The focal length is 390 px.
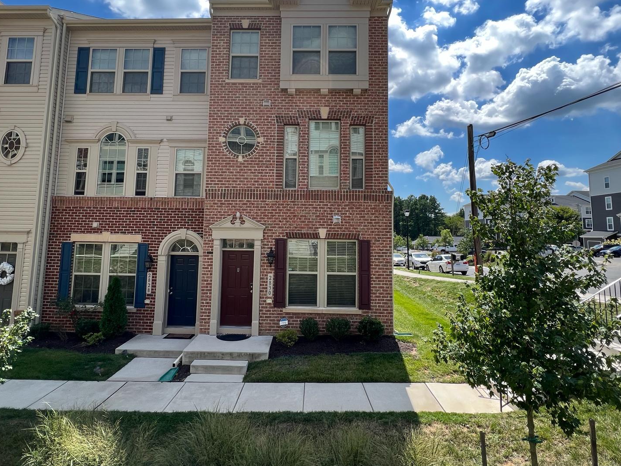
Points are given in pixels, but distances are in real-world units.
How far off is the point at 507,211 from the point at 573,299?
1.16 meters

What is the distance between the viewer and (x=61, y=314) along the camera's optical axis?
11918 mm

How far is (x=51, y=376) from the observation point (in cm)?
892

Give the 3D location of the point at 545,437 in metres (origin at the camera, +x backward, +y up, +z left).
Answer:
(-6.27, -3.06, -3.56)

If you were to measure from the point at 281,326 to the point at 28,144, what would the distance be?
32.2ft

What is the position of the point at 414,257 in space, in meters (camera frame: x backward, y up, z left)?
(-39.96, -2.32, -10.50)

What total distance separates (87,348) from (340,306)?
23.4 ft

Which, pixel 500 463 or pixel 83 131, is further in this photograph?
pixel 83 131

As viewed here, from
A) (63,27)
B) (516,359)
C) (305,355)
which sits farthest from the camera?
(63,27)

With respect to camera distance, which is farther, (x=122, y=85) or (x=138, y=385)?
(x=122, y=85)

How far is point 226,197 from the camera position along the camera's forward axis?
11492 mm

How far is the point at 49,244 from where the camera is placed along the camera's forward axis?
479 inches

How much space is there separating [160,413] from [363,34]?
11.0 metres

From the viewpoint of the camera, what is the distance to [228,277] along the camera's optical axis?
11659 millimetres

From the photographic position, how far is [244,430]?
5300mm

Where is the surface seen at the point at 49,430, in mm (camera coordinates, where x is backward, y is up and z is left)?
(-5172, -2499, 3369)

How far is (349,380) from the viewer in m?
8.72

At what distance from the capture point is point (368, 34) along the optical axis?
11305mm

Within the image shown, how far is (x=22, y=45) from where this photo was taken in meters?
11.9

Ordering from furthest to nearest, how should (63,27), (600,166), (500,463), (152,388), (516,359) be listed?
(600,166) > (63,27) > (152,388) > (500,463) > (516,359)

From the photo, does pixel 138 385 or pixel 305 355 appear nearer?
pixel 138 385

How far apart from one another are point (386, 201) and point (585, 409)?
646 centimetres

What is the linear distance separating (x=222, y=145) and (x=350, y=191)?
4130 mm
